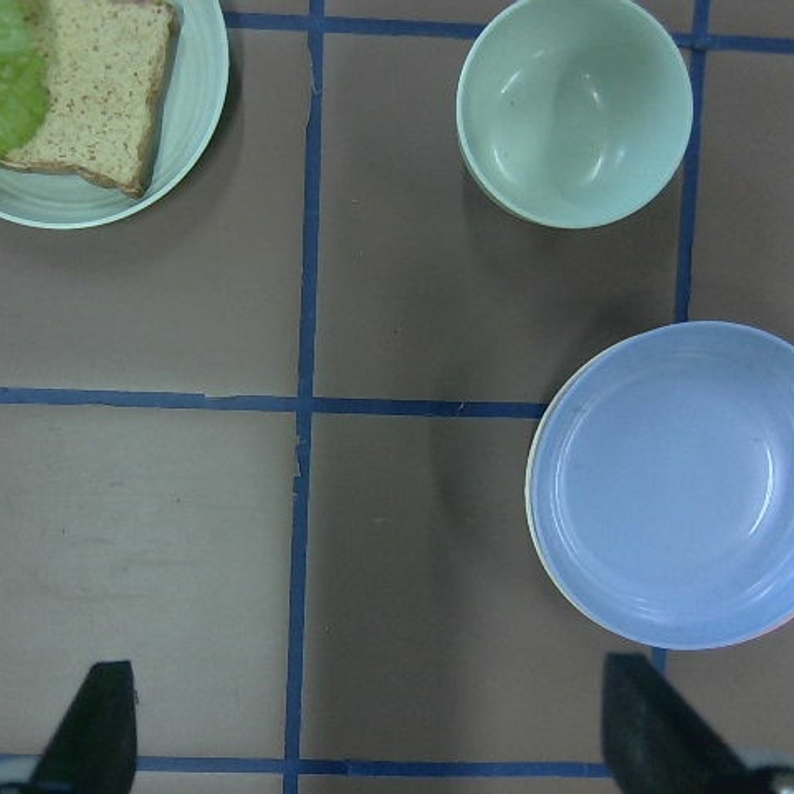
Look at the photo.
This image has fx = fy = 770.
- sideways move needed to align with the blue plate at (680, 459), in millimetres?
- Should be 230 millimetres to the right.
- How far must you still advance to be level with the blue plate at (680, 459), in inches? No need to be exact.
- Still 13 inches.
